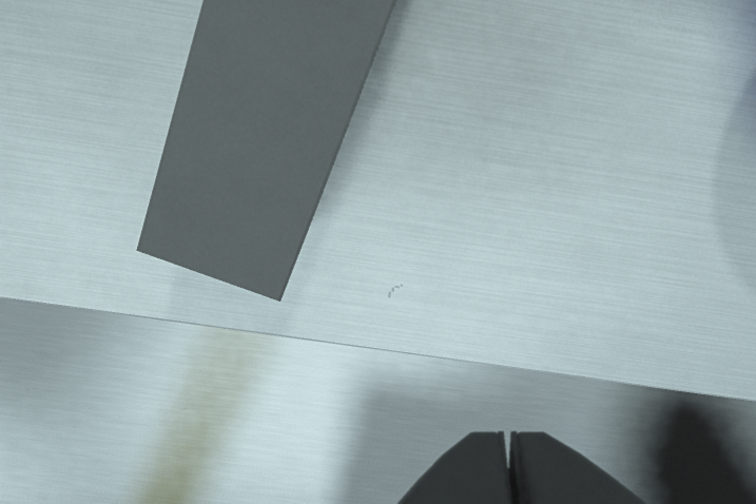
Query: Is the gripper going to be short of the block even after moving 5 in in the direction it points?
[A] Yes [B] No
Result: [B]
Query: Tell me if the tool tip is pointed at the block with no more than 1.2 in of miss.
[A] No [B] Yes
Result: [A]
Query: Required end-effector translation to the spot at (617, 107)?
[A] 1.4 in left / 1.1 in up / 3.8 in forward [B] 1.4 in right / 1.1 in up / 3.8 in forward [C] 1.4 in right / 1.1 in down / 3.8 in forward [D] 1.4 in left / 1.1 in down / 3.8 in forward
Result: [B]
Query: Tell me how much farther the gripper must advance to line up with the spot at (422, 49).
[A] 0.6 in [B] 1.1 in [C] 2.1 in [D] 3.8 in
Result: [D]
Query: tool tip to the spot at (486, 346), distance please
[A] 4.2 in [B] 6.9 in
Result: [A]
